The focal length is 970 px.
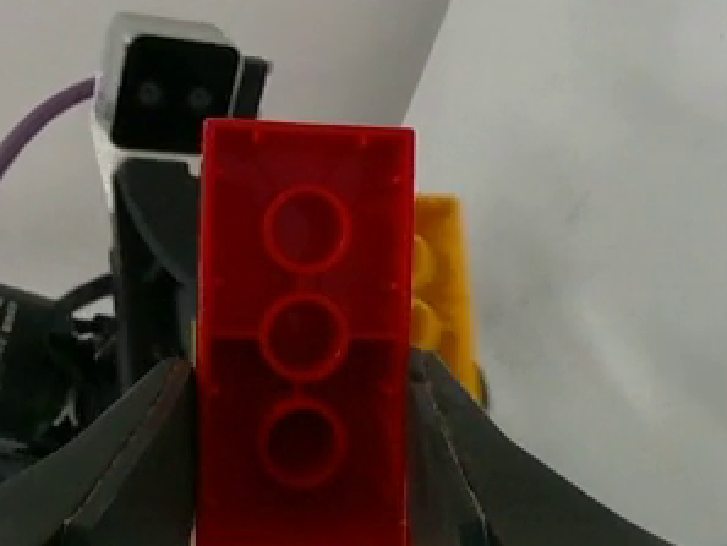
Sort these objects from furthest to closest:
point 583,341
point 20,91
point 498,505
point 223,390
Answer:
point 20,91
point 583,341
point 223,390
point 498,505

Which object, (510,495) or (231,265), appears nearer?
(510,495)

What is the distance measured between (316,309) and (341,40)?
2.086ft

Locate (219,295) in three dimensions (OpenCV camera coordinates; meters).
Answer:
(-0.021, 0.003, 0.138)

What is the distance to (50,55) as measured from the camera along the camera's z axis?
0.702m

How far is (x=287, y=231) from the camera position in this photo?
140 millimetres

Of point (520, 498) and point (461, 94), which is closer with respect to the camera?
point (520, 498)

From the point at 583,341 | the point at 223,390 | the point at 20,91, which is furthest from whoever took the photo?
the point at 20,91

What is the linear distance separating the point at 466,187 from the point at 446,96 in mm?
97

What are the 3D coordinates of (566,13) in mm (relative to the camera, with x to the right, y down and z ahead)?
(108, -139, 515)

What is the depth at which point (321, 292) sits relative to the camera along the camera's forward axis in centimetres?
14.1

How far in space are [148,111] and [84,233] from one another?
46.0 cm

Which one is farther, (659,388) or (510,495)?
(659,388)

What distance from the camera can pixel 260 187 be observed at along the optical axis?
0.139 meters

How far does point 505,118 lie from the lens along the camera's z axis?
0.549 metres

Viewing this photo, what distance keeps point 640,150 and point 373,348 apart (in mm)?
304

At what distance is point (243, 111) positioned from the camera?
1.116 ft

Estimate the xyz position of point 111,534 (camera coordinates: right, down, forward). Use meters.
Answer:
(-0.023, 0.024, 0.087)

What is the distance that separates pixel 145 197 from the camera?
0.935ft

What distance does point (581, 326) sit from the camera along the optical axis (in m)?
0.422

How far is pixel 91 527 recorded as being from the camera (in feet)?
0.270

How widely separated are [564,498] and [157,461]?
0.045m

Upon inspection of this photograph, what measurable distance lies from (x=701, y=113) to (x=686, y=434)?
12.7 cm
